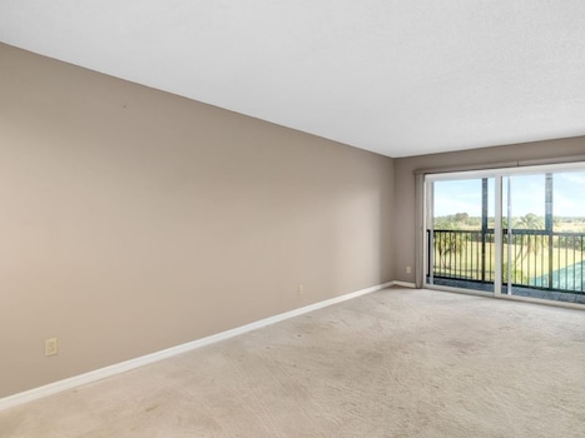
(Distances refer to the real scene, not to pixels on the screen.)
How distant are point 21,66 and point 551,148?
6095mm

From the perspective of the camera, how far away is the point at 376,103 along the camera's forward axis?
348 cm

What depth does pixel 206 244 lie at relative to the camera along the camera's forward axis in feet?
11.0

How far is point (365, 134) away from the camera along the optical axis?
4735 mm

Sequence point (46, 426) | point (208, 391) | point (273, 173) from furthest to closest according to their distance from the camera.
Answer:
point (273, 173)
point (208, 391)
point (46, 426)

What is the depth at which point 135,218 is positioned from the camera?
2.83 meters

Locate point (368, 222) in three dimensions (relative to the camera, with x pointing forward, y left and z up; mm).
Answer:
(5806, -1243, -55)

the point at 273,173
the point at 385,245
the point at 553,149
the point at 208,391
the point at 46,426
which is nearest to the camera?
the point at 46,426

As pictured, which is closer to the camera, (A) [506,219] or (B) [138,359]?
(B) [138,359]

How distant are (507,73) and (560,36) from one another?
532 millimetres

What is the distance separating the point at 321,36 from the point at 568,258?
535cm

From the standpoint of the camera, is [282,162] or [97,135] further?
[282,162]

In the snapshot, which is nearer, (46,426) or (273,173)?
(46,426)

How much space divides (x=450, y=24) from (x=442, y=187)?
445cm

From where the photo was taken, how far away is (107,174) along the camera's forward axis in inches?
104

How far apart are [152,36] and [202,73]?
1.84 feet

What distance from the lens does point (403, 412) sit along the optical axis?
2.23 meters

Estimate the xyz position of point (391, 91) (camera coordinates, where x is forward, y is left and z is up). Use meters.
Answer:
(3.18, -0.88, 1.14)

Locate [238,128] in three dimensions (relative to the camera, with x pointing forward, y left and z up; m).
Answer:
(3.72, 0.59, 0.98)

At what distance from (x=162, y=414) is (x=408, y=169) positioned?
5557mm

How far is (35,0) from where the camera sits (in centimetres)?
179

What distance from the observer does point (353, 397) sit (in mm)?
2405

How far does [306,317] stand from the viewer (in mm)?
4312
